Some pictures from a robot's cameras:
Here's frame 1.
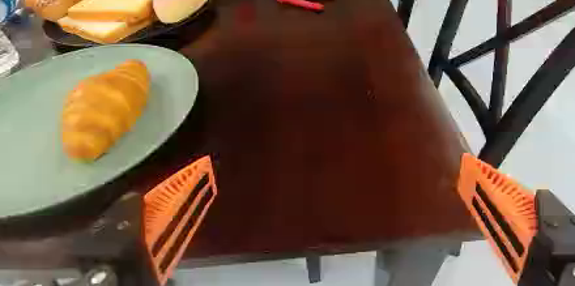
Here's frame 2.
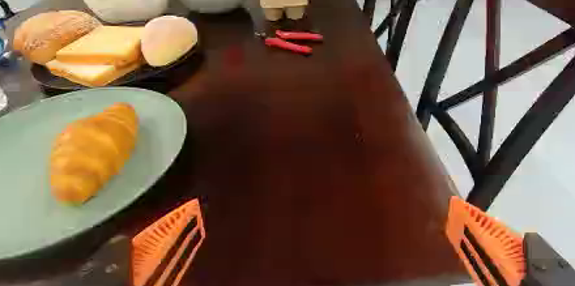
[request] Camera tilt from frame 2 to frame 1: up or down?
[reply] down
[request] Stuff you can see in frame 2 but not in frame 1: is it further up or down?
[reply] up
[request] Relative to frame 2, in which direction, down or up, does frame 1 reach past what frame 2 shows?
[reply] down
